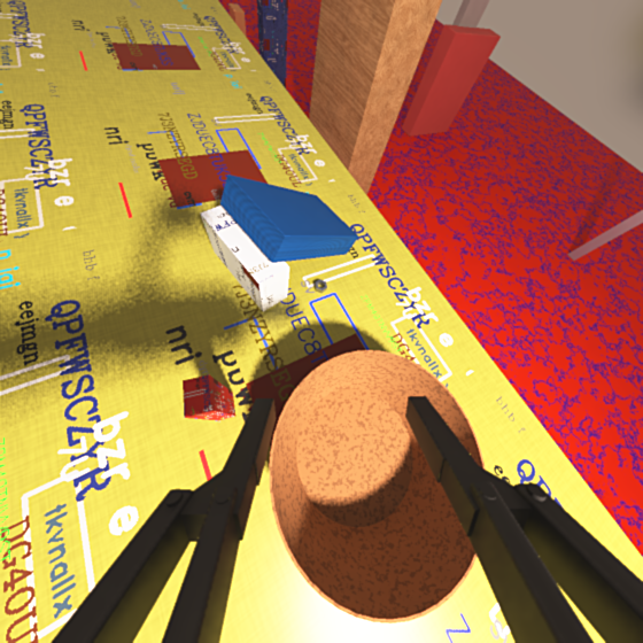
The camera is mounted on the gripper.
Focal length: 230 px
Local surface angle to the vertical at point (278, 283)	0°
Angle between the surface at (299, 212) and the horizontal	28°
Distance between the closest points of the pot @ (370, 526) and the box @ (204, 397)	4.4 cm
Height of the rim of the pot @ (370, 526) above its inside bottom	7.1 cm
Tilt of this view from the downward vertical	26°
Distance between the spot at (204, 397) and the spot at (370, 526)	20.2 cm
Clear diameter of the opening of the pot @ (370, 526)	17.5 cm
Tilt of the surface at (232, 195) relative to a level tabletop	62°
